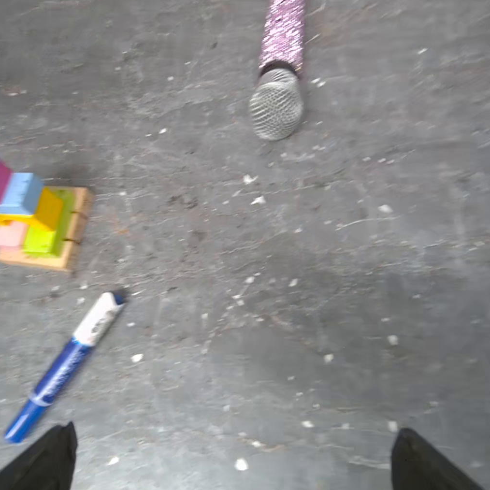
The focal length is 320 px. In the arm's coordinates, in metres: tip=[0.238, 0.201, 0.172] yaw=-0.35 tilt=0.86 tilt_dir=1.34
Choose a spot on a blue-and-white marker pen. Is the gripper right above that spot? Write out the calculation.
Blue-and-white marker pen: pixel (109, 303)
Where the gripper would land: (262, 414)
Error right in the image ~ -0.124 m
Error up in the image ~ 0.081 m
Image right, in the arm's axes = (cos(yaw), sin(yaw)) = (cos(-0.35), sin(-0.35)) = (0.939, -0.343)
Image up, in the arm's axes = (-sin(yaw), cos(yaw)) = (0.343, 0.939)
Move = error right * image right + error up * image up = -0.124 * (0.939, -0.343) + 0.081 * (0.343, 0.939) = (-0.089, 0.119) m
New position = tip + move = (0.238, 0.201) + (-0.089, 0.119) = (0.149, 0.320) m
Distance to move = sqrt((-0.089)**2 + 0.119**2) = 0.149 m
Lined up (within 0.02 m)? 0.149 >= 0.02, so no
